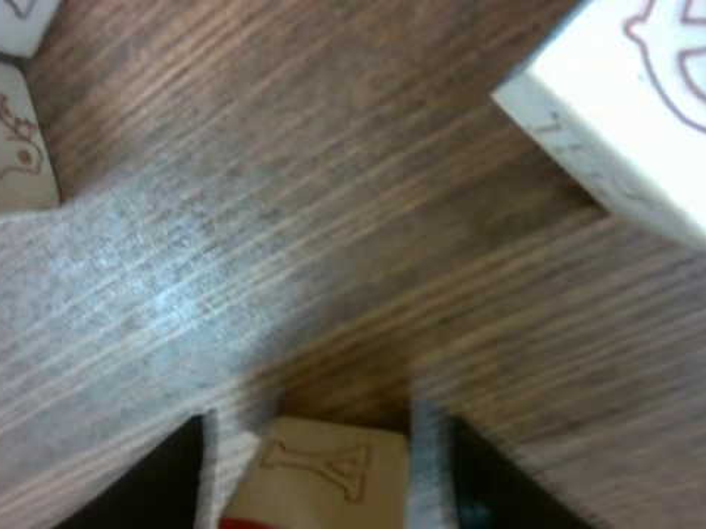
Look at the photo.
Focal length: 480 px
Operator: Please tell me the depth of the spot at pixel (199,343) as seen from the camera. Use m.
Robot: 0.108 m
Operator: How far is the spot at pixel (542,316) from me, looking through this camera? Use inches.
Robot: 3.7 in
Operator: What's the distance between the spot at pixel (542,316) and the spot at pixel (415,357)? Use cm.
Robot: 2.6 cm
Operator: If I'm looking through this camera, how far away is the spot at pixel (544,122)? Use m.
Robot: 0.070 m
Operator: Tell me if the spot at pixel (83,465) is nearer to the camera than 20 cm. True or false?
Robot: true
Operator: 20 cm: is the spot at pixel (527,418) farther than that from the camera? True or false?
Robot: false
